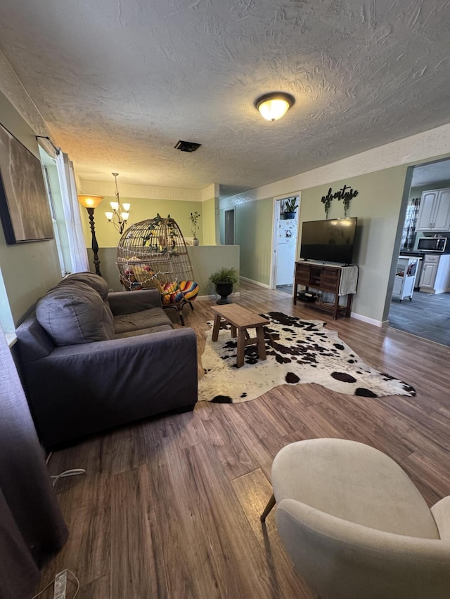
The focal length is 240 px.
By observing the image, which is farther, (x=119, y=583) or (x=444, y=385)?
(x=444, y=385)

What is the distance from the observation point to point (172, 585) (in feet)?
3.00

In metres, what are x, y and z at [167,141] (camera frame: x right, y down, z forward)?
(-0.72, -2.00, 3.01)

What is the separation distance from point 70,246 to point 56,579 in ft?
9.46

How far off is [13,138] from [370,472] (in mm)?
2572

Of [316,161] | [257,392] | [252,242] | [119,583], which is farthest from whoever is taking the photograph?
[252,242]

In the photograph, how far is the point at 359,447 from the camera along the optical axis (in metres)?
0.98

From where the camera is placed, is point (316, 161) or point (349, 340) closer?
point (349, 340)

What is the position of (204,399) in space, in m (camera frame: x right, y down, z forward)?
(-0.16, 0.82, 1.94)

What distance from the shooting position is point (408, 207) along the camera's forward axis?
19.1 ft

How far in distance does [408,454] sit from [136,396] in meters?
1.73

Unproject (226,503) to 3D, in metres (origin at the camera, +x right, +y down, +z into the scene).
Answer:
(0.01, 1.02, 1.19)

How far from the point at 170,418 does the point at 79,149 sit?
3.73 meters

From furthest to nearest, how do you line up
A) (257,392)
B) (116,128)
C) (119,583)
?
(116,128) → (257,392) → (119,583)

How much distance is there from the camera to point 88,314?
5.06 feet

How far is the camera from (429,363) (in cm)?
247

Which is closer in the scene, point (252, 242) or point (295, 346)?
point (295, 346)

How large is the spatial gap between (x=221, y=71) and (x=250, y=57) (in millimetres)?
240

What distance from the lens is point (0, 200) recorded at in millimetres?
1304

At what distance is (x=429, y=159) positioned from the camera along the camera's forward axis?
110 inches

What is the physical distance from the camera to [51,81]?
183 centimetres

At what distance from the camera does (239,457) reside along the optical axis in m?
1.44

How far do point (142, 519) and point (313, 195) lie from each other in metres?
4.84
